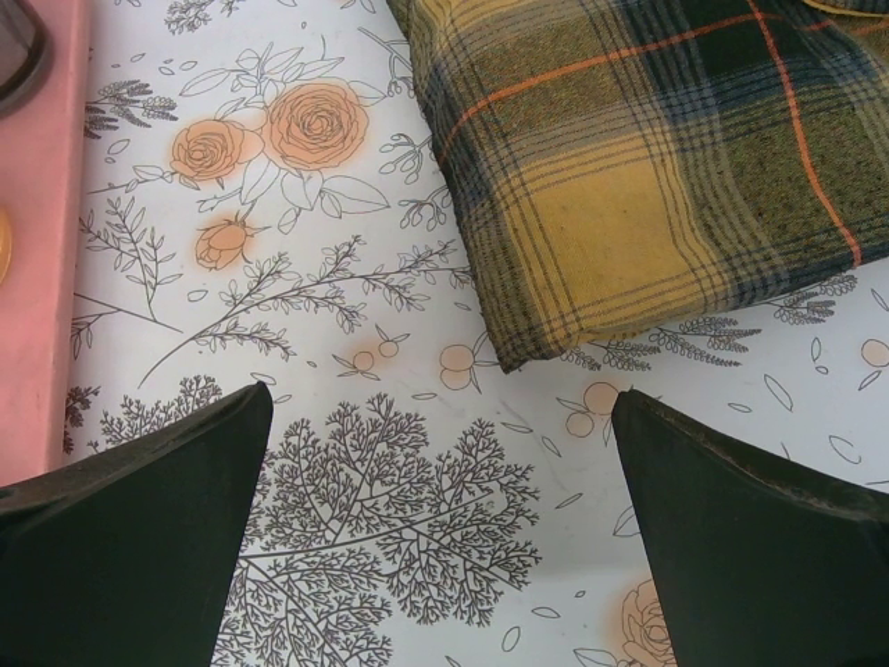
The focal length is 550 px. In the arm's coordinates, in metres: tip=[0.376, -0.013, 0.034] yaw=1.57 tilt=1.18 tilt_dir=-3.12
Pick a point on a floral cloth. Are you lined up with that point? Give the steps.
Floral cloth: pixel (442, 521)
Where the gripper would land if it went straight down: (445, 415)
Offset right in the image ≈ -0.001 m
Offset up in the image ≈ -0.032 m
Image right, in the arm's axes = (cos(yaw), sin(yaw)) = (cos(1.57), sin(1.57)) = (0.001, 1.000)
Image up, in the arm's axes = (-sin(yaw), cos(yaw)) = (-1.000, 0.001)
Move = offset right × image right + offset up × image up = -0.001 × (0.001, 1.000) + (-0.032) × (-1.000, 0.001) = (0.032, -0.001) m
Target = tip + move = (0.376, -0.013) + (0.032, -0.001) = (0.408, -0.014) m
Distance to move = √(0.032² + (-0.001)²) = 0.032 m
Lined up (within 0.02 m)? 0.032 ≥ 0.02, so no
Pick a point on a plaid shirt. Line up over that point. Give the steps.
Plaid shirt: pixel (656, 160)
Where the gripper would land if it went straight down: (445, 415)
Offset right in the image ≈ 0.062 m
Offset up in the image ≈ 0.067 m
Image right, in the arm's axes = (cos(yaw), sin(yaw)) = (cos(1.57), sin(1.57)) = (0.001, 1.000)
Image up, in the arm's axes = (-sin(yaw), cos(yaw)) = (-1.000, 0.001)
Move = offset right × image right + offset up × image up = 0.062 × (0.001, 1.000) + 0.067 × (-1.000, 0.001) = (-0.067, 0.062) m
Target = tip + move = (0.376, -0.013) + (-0.067, 0.062) = (0.309, 0.049) m
Distance to move = √((-0.067)² + 0.062²) = 0.091 m
Lined up to begin with (within 0.02 m)? 0.091 ≥ 0.02, so no
